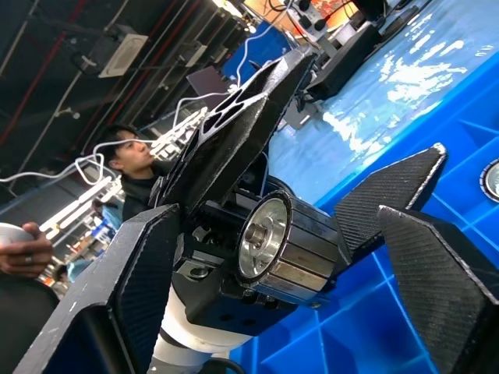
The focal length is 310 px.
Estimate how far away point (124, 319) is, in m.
0.061
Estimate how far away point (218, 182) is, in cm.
10.2
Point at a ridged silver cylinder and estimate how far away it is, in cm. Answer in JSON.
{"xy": [288, 248], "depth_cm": 9.8}
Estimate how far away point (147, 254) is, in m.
0.074
